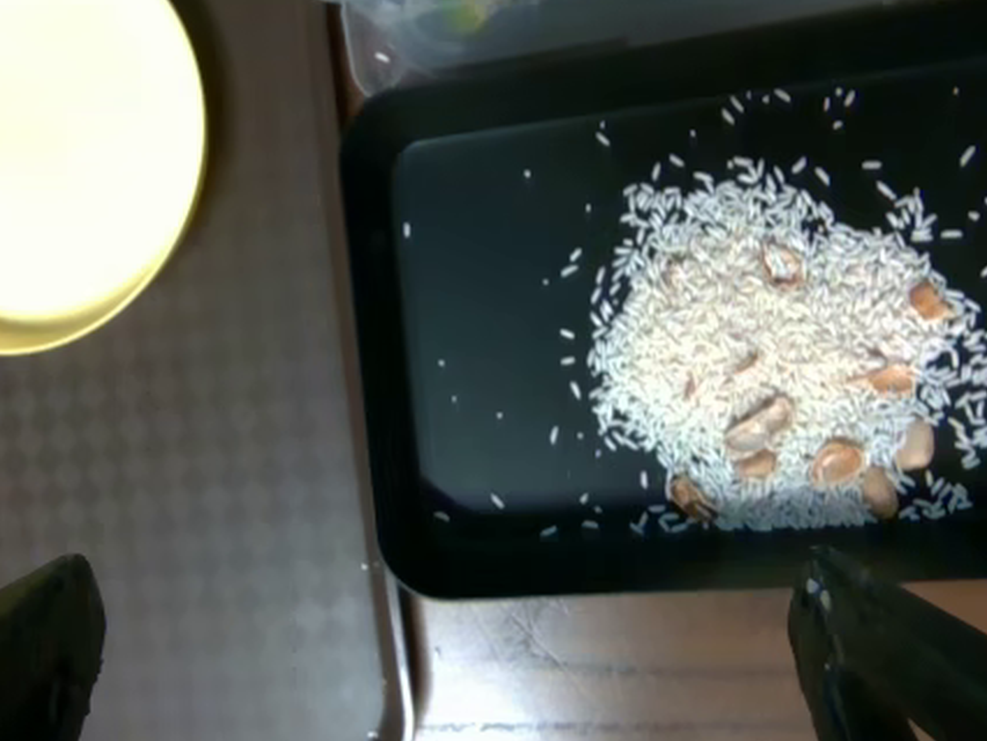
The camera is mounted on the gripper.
Query: how far forward must the claw go to be level with the black tray seen at (462, 147)
Use a full sentence.
Result: Along where the gripper points, the separation between its tips and the black tray seen at (462, 147) is 9.3 inches.
Query: Where do I need to move, side to side and up and down, to be pointing at the black tray seen at (462, 147)? Use a full sentence.
Result: Relative to where the gripper currently aims, the black tray seen at (462, 147) lies 0.4 inches to the right and 0.7 inches up.
